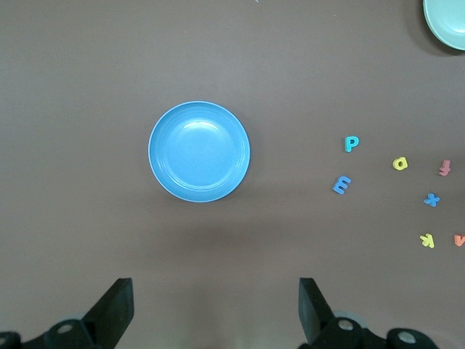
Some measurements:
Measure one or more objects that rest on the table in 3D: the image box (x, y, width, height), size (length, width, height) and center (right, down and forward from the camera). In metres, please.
1. blue plate: [148, 101, 102, 101]; [0.192, 0.192, 0.021]; [-0.065, -0.044, 0.564] m

